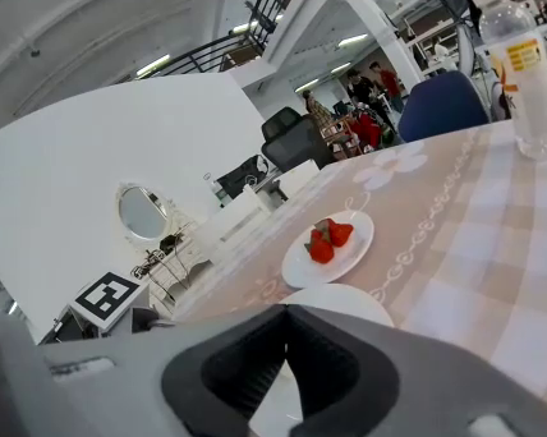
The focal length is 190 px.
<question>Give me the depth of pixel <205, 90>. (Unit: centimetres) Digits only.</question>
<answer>189.6</answer>
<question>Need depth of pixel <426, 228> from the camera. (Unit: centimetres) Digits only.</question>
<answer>17.6</answer>
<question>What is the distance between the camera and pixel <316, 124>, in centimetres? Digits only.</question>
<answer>136.9</answer>
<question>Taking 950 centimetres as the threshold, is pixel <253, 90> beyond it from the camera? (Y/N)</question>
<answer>N</answer>
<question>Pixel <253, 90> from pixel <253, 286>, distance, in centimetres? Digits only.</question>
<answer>464.7</answer>
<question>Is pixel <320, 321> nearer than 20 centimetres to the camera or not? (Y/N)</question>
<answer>Y</answer>
